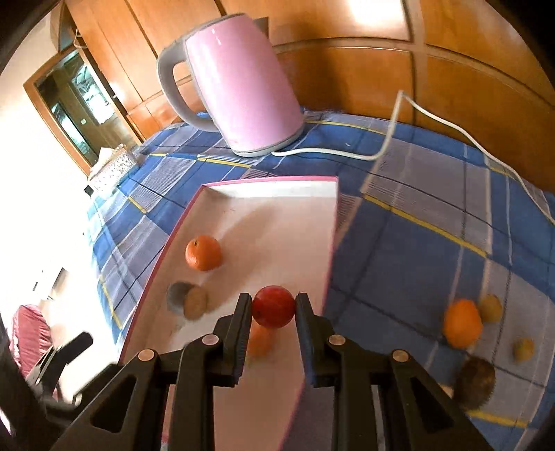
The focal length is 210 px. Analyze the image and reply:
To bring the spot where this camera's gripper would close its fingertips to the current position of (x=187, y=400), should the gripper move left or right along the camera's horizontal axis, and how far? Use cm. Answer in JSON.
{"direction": "left", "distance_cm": 2.6}

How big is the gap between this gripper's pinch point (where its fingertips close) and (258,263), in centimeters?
8.9

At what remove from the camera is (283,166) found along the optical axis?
298 millimetres

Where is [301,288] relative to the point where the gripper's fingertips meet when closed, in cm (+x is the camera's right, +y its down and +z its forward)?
(2.4, 0.5, 5.7)

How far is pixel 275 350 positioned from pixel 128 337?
0.16 meters

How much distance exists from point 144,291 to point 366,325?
0.23 m

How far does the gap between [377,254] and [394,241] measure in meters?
0.02

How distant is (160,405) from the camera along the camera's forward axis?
51mm

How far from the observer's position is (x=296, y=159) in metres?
0.30

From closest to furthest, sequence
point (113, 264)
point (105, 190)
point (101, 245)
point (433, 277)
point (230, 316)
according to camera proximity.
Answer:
point (230, 316), point (433, 277), point (113, 264), point (101, 245), point (105, 190)

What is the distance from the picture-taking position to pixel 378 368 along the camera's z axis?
0.199ft

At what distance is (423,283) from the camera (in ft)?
0.52

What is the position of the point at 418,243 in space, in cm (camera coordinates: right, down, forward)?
(14.7, 0.1, 17.9)

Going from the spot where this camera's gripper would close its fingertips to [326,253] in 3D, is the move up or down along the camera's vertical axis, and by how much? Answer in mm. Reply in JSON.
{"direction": "up", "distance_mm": 26}

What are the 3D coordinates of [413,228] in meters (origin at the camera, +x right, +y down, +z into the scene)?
(0.148, -0.014, 0.188)

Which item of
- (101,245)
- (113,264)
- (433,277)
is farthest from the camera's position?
(101,245)

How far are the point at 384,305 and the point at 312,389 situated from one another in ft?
0.30

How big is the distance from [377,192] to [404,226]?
5.3cm

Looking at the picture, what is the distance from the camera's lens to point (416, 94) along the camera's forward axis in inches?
9.39

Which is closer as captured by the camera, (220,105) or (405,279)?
(405,279)

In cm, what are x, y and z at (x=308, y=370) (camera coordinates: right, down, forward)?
(1.3, 4.7, 6.7)

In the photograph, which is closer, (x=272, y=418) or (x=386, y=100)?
(x=272, y=418)

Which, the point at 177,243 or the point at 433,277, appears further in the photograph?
the point at 177,243

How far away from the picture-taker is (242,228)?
250mm

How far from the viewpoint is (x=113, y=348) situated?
21.7cm

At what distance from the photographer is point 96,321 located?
257 mm

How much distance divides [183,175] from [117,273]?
0.766ft
